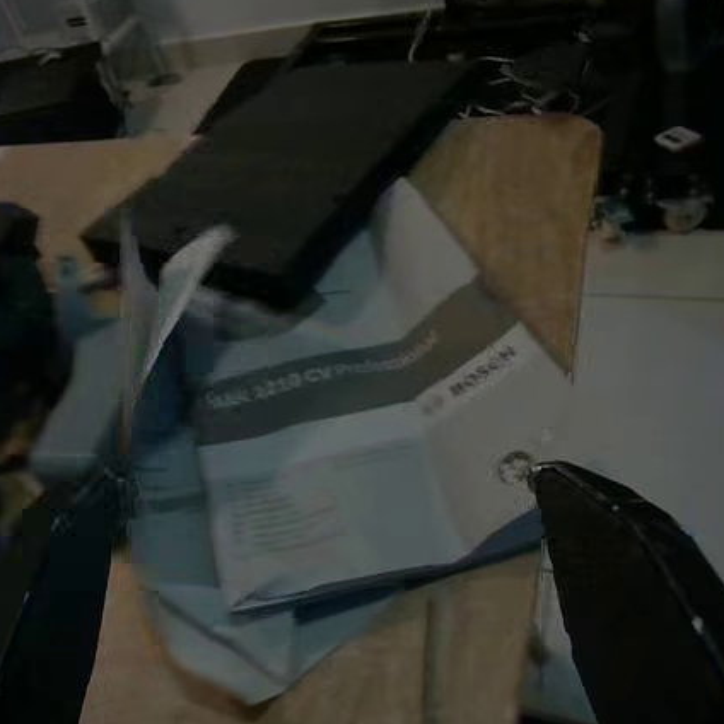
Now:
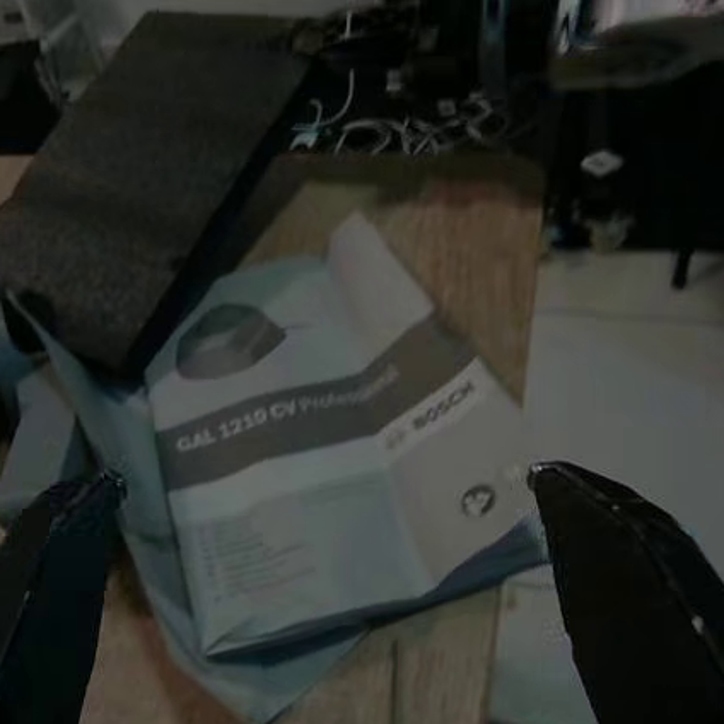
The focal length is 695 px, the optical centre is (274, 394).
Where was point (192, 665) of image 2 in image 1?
[222, 619]
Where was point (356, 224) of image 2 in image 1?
[399, 189]
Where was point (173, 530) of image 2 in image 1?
[202, 487]
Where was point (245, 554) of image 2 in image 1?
[278, 512]
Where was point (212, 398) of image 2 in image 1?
[250, 363]
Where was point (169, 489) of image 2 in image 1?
[200, 446]
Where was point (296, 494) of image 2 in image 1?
[331, 454]
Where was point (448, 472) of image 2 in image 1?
[488, 431]
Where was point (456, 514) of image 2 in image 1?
[492, 481]
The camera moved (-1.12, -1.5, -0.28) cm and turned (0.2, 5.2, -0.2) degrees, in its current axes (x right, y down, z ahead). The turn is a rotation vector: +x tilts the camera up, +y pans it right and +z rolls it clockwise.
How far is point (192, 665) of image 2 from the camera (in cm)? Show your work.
Same point in image 1: (222, 619)
Lens distortion: small
With the camera's turn undone = (222, 619) rotated by (-0.2, -5.2, 0.2) degrees = (157, 624)
Parallax in y = 624 − 665 = -41 px
Pixels from centre = 624 − 394 = 230 px
Depth = (focal length × move down − pixels from centre × move ahead) ÷ parallax = (695 × (-1.5) − 230 × (-0.28)) ÷ (-41) = (-1042.5 − (-64.4)) ÷ (-41) = -978.1 ÷ (-41) = 23.9 cm
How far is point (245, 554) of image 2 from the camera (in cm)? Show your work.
Same point in image 1: (278, 512)
Lens distortion: small
With the camera's turn undone = (278, 512) rotated by (-0.2, -5.2, 0.2) degrees = (214, 515)
Parallax in y = 515 − 554 = -39 px
Pixels from centre = 515 − 394 = 121 px
Depth = (focal length × move down − pixels from centre × move ahead) ÷ parallax = (695 × (-1.5) − 121 × (-0.28)) ÷ (-39) = (-1042.5 − (-33.88)) ÷ (-39) = -1008.62 ÷ (-39) = 25.9 cm
